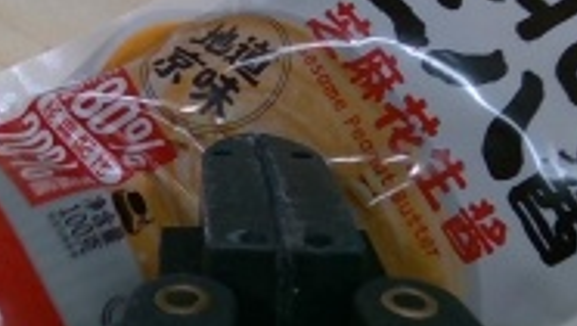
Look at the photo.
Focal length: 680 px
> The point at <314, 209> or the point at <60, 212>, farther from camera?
the point at <60, 212>
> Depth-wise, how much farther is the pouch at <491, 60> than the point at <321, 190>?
3.2 centimeters
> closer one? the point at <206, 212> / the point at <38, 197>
the point at <206, 212>
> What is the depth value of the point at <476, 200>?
10.8 centimeters
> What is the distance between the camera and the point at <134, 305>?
6.7 centimeters
